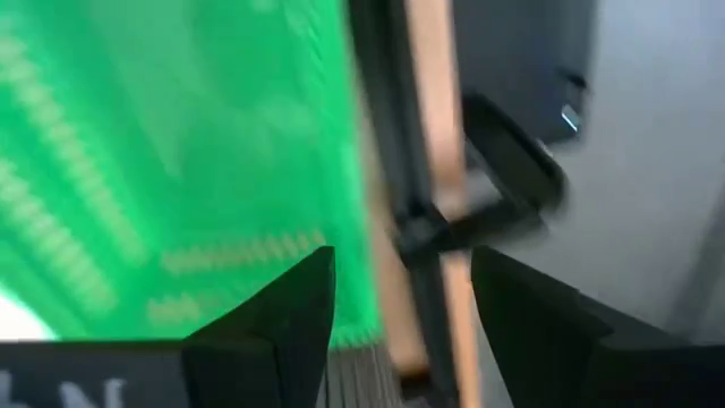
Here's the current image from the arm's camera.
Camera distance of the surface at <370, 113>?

I'd say 13.5 centimetres.

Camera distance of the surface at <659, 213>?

I'd say 118.1 centimetres.

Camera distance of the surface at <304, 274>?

I'd say 8.4 centimetres.

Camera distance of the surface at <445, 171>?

I'd say 16.2 centimetres.

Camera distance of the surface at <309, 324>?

I'd say 7.7 centimetres.

